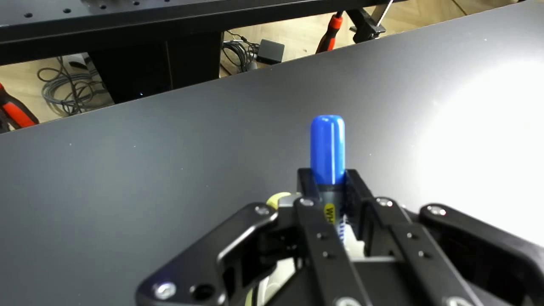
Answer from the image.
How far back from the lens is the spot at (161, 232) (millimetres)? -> It's about 250 millimeters away.
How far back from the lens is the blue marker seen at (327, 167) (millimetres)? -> It's about 166 millimeters away.
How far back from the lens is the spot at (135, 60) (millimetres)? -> It's about 599 millimeters away.
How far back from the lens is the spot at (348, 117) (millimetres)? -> It's about 351 millimeters away.
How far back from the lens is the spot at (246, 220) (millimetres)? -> It's about 114 millimeters away.
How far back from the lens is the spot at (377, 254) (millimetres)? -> It's about 122 millimeters away.
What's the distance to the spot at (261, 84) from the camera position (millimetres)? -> Somewhere near 349 millimeters.
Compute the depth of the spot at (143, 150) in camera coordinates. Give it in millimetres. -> It's about 282 millimeters away.
